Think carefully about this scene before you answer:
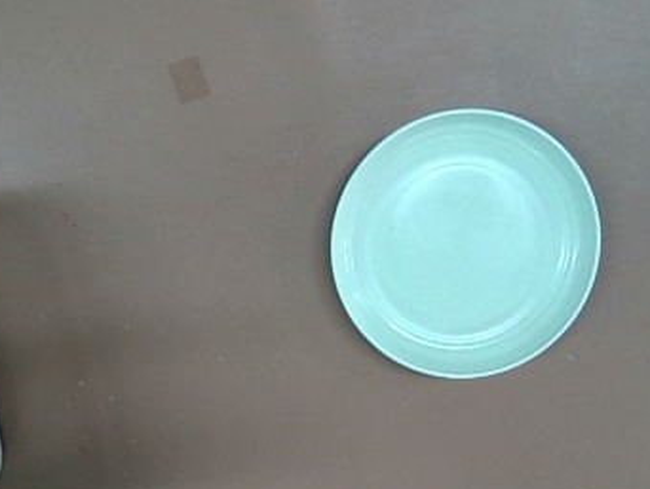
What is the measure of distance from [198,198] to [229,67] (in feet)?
0.326

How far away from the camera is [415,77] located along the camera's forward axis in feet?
1.830

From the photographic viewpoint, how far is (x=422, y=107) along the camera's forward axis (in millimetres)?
560

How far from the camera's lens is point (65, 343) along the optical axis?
57.6 centimetres

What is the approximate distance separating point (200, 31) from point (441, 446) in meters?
0.370

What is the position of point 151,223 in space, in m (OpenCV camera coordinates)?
(-0.134, -0.015, 0.567)

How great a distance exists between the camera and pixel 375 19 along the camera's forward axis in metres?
0.554

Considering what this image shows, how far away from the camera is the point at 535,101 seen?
560 mm

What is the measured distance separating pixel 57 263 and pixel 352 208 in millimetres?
233

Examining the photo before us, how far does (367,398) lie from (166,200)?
0.221m

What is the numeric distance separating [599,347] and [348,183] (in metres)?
0.237

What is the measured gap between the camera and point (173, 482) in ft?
1.928

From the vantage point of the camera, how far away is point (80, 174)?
0.564 metres

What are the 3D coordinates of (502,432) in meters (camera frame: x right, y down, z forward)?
(0.143, 0.152, 0.584)

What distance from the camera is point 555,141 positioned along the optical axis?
53.6 centimetres

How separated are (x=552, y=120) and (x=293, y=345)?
25.9cm

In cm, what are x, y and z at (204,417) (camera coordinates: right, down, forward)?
(-9.8, 13.9, 58.2)

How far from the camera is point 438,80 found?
558 millimetres
